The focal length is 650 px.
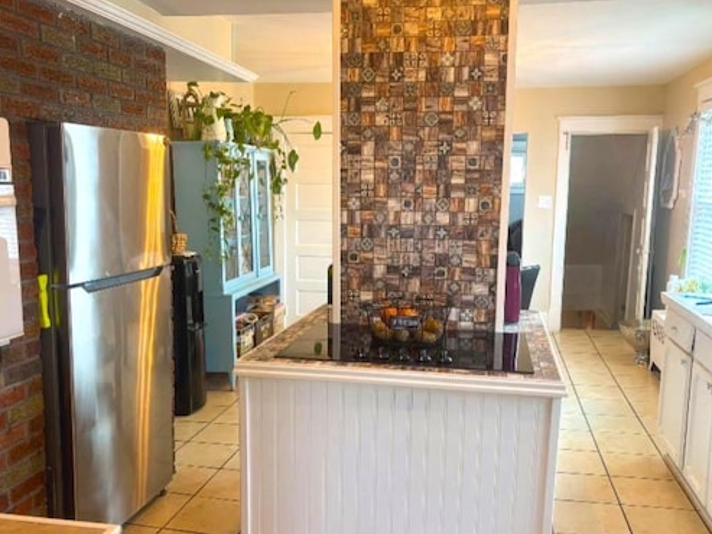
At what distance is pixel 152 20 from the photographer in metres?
2.94

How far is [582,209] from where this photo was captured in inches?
300

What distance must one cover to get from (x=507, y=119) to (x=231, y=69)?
2036 mm

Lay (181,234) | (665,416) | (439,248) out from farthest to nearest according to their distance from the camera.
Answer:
(181,234) → (665,416) → (439,248)

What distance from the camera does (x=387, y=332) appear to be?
7.01ft

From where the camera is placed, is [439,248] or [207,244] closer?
[439,248]

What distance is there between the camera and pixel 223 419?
405 cm

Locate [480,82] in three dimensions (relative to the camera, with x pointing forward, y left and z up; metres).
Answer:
(2.25, -0.43, 0.63)

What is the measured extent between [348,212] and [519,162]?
452 centimetres

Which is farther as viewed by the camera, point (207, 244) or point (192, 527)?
point (207, 244)

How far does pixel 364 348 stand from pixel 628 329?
4.59 metres

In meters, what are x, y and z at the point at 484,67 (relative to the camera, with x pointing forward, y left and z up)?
(2.24, -0.44, 0.68)

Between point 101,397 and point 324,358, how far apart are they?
3.57 ft

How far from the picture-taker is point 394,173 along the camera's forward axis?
7.65 ft

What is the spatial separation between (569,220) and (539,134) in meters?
1.79

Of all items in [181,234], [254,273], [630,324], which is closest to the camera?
[181,234]

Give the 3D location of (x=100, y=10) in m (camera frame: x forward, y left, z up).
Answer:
(2.46, 0.95, 0.95)

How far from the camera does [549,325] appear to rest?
20.9 feet

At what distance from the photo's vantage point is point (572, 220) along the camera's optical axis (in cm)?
776

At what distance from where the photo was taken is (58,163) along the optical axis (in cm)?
224

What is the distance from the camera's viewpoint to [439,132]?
7.50 feet

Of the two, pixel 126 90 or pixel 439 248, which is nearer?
pixel 439 248

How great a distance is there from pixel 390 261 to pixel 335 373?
0.64m
